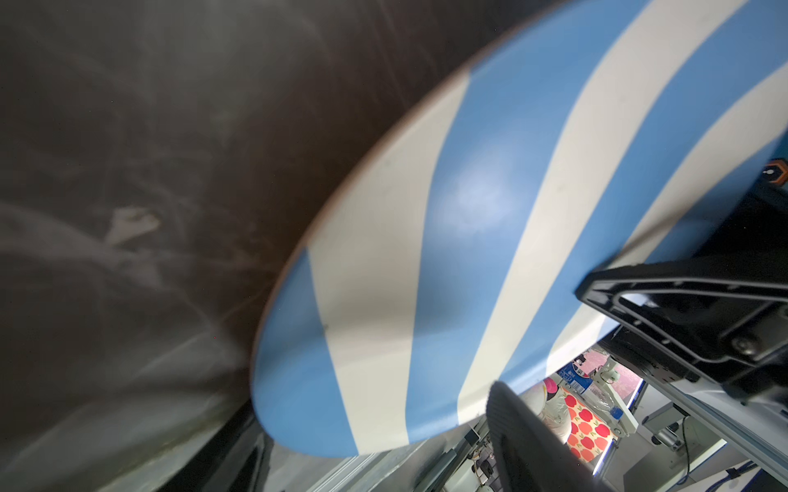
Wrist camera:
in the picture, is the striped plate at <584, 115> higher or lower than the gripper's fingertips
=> higher
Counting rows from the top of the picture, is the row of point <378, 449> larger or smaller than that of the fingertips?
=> larger
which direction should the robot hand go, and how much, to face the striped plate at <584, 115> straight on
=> 4.1 cm to the right, then 8.4 cm up
